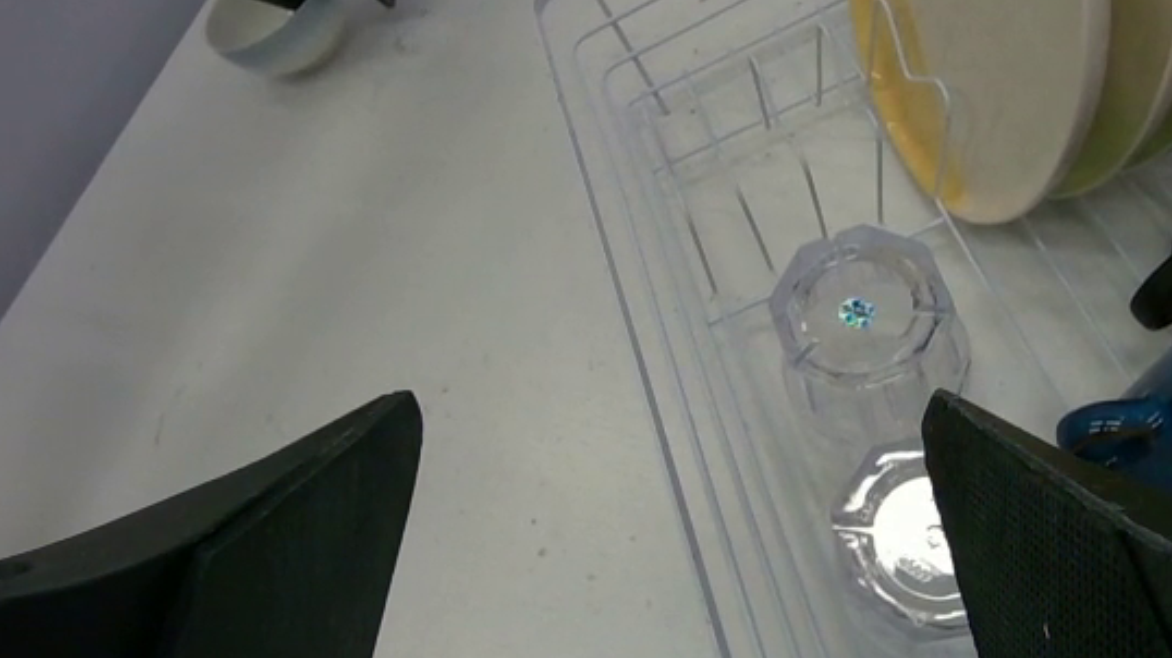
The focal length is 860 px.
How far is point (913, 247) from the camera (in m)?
0.324
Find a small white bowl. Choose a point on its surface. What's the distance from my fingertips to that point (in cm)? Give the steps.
Where the fingertips would meet: at (665, 378), depth: about 14.9 cm
Small white bowl: at (271, 42), depth: about 66.5 cm
Forward = object depth - fingertip depth = 66.5 - 14.9 = 51.6 cm
Right of the fingertips: about -31.3 cm
Down from the fingertips: about -20.0 cm
Total distance = sqrt(forward^2 + right^2 + down^2) = sqrt(51.6^2 + (-31.3)^2 + (-20.0)^2) = 63.6 cm
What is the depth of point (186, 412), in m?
0.586
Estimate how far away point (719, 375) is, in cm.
45.0
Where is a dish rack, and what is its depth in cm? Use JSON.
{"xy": [730, 147], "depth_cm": 51.9}
